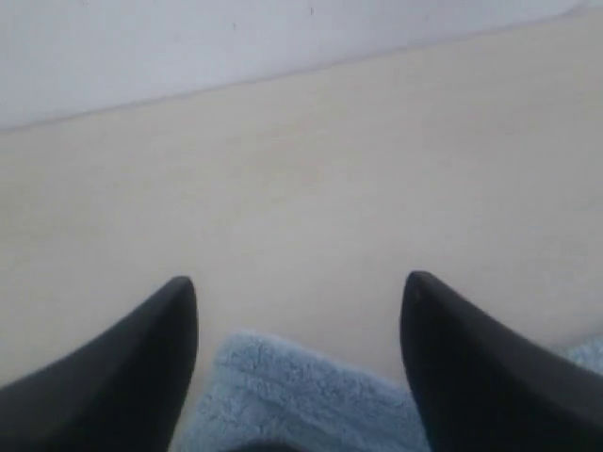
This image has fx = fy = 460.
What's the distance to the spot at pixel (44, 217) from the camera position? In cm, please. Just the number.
27.7

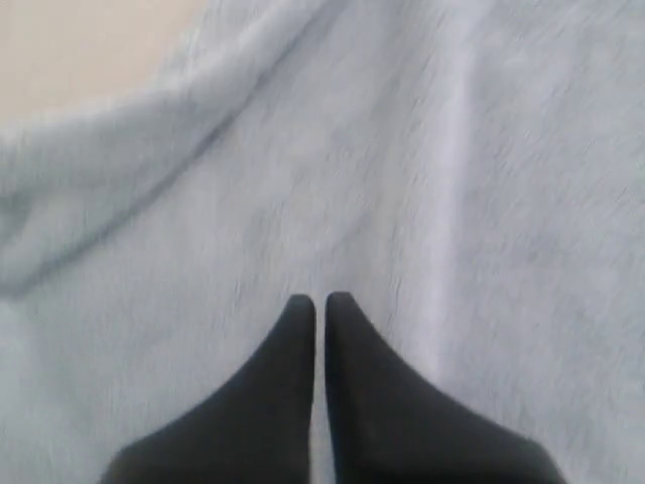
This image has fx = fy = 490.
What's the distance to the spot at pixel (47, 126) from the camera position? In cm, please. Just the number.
21.9

